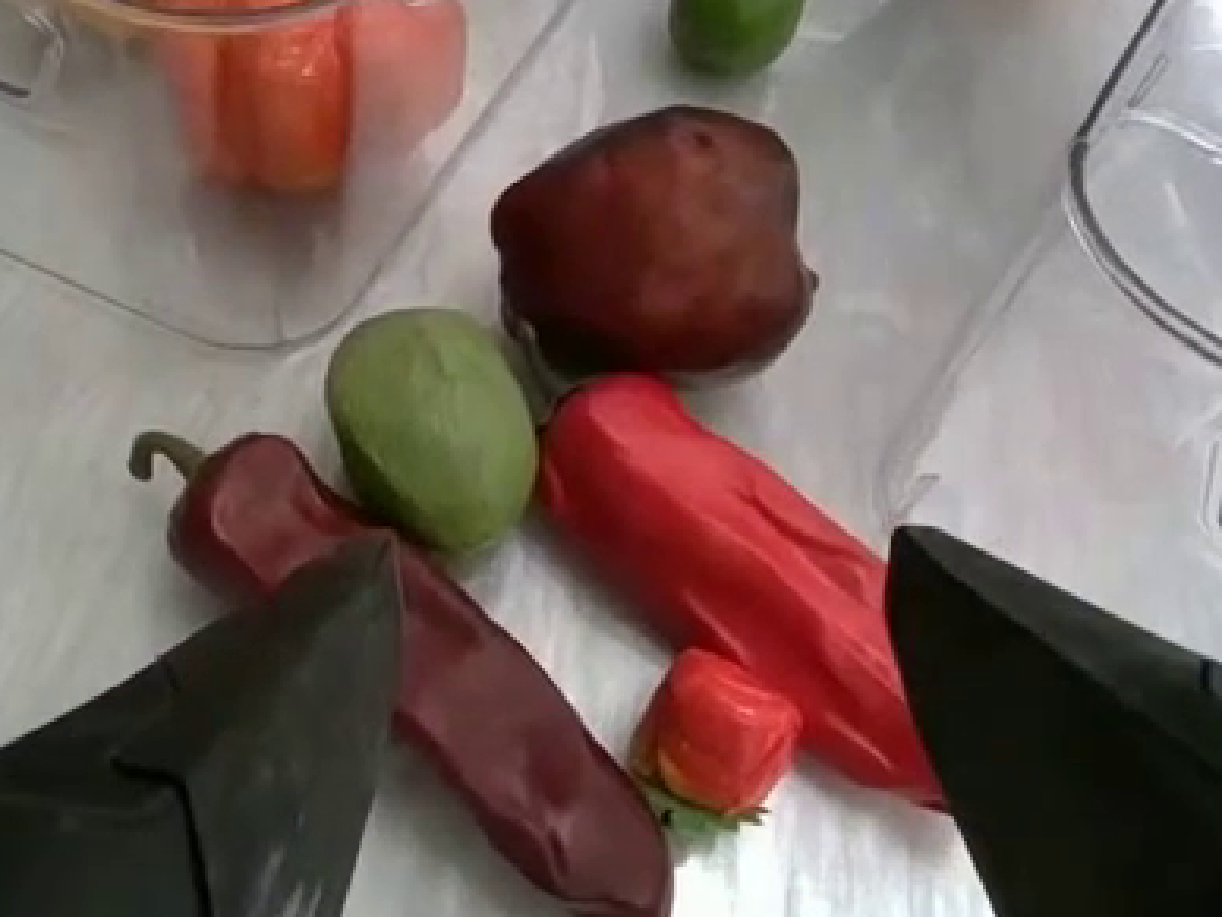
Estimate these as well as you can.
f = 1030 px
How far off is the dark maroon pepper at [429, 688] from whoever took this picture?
0.182 m
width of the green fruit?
0.041 m
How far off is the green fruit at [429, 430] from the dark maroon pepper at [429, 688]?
0.051 m
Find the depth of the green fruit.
0.206 m
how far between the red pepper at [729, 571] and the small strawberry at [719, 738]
0.034 m
